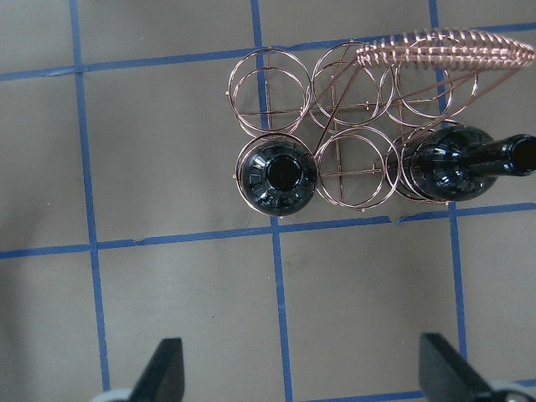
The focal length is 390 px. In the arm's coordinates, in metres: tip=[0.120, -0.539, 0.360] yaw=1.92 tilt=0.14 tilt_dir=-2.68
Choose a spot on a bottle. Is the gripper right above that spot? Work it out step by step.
Bottle: pixel (453, 163)
Where the gripper would land: (284, 256)
Gap right in the picture: about 0.148 m
Gap up in the picture: about 0.097 m
Picture right, in the arm's axes = (cos(yaw), sin(yaw)) = (cos(1.92), sin(1.92)) = (-0.342, 0.940)
Picture up, in the arm's axes = (-sin(yaw), cos(yaw)) = (-0.940, -0.342)
Move = gap right * picture right + gap up * picture up = 0.148 * (-0.342, 0.940) + 0.097 * (-0.940, -0.342) = (-0.142, 0.106) m
New position = tip + move = (0.120, -0.539) + (-0.142, 0.106) = (-0.022, -0.433) m
Length of the move = sqrt((-0.142)^2 + 0.106^2) = 0.177 m
Lined up (within 0.02 m)? 0.177 >= 0.02, so no
